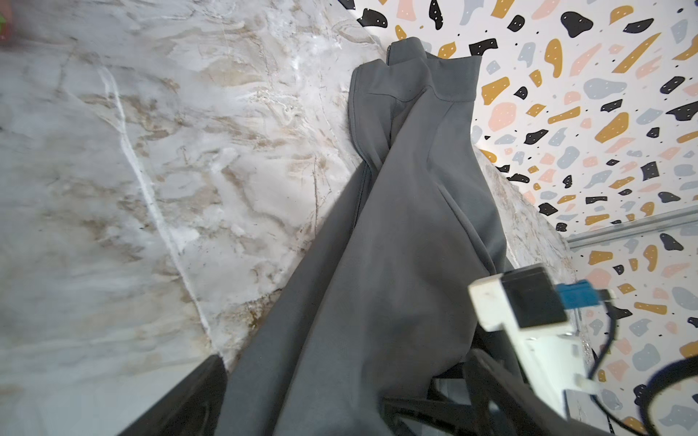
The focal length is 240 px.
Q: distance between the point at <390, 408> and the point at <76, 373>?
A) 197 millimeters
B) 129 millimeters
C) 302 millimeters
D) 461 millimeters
A
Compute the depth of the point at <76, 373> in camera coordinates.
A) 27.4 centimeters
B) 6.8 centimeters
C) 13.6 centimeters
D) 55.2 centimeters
C
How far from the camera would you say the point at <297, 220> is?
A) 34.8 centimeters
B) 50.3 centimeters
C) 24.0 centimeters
C
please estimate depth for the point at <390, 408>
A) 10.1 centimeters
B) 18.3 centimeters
B
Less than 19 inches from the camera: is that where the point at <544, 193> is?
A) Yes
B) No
B
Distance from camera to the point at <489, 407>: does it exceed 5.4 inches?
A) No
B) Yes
A
